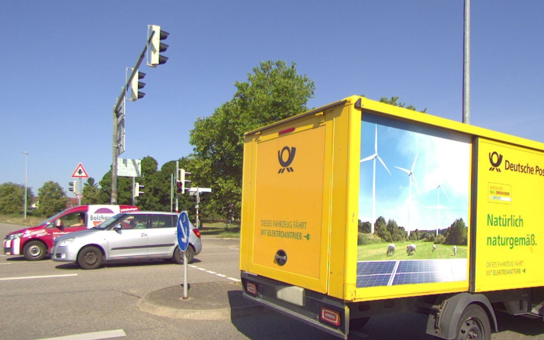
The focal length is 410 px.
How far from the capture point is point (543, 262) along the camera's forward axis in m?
4.48

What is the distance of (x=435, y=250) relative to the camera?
3.45m

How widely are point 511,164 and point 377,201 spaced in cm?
186

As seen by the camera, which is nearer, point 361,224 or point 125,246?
point 361,224

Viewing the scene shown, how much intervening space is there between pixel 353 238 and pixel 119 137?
55.0ft

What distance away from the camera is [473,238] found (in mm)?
3756

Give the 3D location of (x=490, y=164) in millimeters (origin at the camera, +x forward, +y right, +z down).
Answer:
(3977, 2127, -47)

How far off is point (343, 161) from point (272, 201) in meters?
0.68

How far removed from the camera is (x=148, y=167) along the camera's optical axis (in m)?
74.0

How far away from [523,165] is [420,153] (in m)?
1.67

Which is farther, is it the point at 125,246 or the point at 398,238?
the point at 125,246

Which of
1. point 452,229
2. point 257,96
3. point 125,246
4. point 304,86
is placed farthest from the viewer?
point 125,246

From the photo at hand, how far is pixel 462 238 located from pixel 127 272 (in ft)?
24.1

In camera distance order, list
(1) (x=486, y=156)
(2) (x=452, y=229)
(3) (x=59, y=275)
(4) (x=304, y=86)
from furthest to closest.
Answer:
(3) (x=59, y=275) > (1) (x=486, y=156) > (2) (x=452, y=229) > (4) (x=304, y=86)

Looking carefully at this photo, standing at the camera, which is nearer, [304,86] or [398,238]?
[304,86]

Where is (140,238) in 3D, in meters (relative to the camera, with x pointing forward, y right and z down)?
(10.80, -3.52, 1.78)

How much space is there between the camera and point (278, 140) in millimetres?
2734

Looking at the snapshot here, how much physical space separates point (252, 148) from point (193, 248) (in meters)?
1.12

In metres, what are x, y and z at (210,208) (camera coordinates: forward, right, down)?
(3.12, -0.48, 0.28)

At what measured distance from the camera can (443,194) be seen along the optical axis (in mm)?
3580

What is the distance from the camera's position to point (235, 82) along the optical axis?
2.81m

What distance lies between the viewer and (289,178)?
2.78 meters

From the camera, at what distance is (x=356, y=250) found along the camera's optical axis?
3.06 metres
